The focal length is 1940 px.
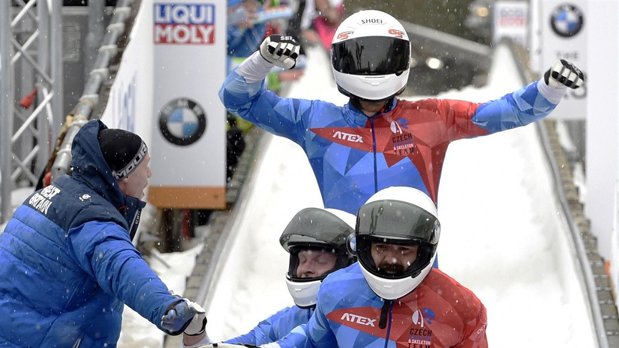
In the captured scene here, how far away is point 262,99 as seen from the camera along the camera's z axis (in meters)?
9.55

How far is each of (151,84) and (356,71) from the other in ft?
20.8

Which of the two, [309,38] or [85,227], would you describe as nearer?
[85,227]

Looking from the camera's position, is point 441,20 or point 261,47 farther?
point 441,20

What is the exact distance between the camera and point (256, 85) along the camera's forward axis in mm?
9375

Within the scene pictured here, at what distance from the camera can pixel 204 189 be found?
15.6 meters

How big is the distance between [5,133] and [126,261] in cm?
711

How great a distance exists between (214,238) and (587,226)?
2856 mm

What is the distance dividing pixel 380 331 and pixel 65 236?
1292mm

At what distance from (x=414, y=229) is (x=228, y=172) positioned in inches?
498

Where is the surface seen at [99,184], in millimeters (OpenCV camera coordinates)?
(-805, 41, 7453)

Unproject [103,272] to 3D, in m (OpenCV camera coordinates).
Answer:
(-0.72, 0.35, 6.82)

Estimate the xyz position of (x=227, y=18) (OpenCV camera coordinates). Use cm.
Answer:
(-80, -151, 1892)

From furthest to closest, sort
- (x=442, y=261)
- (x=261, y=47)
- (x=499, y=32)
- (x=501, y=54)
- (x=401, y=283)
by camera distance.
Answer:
(x=499, y=32), (x=501, y=54), (x=442, y=261), (x=261, y=47), (x=401, y=283)

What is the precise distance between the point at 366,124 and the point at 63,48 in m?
8.70

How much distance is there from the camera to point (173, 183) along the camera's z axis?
15.7m

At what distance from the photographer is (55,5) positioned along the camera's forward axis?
15.0m

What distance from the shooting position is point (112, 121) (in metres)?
12.4

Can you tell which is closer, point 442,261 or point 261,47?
point 261,47

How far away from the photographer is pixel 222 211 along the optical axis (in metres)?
16.1

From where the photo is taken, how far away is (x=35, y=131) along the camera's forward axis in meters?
15.5

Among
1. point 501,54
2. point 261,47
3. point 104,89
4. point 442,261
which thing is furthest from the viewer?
point 501,54

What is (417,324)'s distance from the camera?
6.58 m
